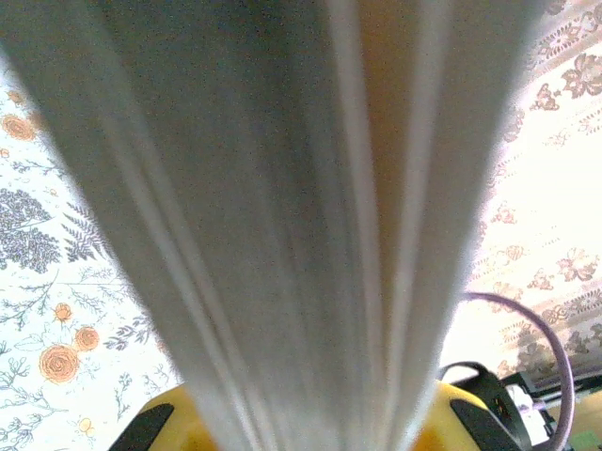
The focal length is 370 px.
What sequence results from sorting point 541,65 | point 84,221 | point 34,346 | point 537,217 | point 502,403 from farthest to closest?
point 537,217 → point 541,65 → point 84,221 → point 34,346 → point 502,403

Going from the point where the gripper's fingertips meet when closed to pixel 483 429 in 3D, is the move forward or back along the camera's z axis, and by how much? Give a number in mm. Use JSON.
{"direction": "back", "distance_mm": 38}

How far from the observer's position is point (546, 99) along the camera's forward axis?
0.588 metres

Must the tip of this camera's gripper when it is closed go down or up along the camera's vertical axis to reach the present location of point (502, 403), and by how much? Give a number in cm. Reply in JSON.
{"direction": "down", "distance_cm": 9.3}

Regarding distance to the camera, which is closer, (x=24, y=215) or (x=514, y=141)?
(x=24, y=215)

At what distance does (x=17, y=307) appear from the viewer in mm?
357

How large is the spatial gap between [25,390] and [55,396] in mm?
27

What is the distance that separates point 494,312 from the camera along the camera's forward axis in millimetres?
697

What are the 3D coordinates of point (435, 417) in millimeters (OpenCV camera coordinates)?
(21, 31, 59)

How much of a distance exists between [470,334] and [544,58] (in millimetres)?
501

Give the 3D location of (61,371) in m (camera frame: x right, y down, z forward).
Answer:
(-0.243, 0.146, 0.363)

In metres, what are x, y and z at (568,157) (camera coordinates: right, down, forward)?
(0.441, -0.115, 0.605)

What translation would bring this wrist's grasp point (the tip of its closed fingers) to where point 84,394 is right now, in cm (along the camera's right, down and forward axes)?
(-22.7, 13.8, 27.7)

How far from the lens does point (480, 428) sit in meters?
0.056

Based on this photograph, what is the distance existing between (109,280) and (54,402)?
0.525 feet

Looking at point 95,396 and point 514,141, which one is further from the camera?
point 514,141

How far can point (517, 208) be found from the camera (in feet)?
2.093

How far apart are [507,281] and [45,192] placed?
74.6 cm

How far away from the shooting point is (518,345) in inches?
27.74

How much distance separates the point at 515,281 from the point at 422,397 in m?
0.713

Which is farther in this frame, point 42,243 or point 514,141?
point 514,141

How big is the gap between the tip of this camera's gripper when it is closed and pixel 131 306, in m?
0.452

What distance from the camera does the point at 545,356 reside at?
70.2 cm

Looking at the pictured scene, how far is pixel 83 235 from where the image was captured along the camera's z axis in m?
0.468

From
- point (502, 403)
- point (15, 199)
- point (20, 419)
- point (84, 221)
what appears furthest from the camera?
point (84, 221)

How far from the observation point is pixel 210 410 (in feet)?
0.207

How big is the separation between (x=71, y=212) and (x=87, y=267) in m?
0.078
